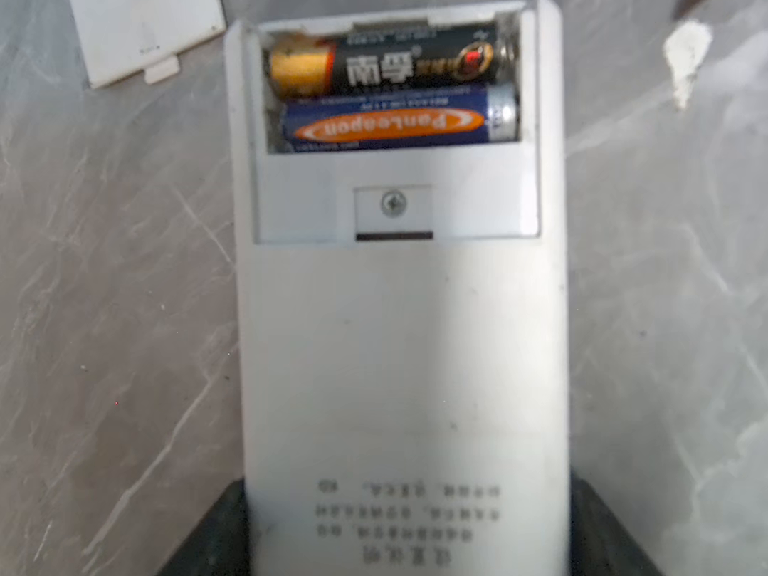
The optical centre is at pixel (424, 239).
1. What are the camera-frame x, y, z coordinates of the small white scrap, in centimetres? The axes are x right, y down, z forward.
[4.9, -3.0, 8.5]
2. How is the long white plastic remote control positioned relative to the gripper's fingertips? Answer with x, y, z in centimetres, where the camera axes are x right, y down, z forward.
[0.0, -2.8, -1.2]
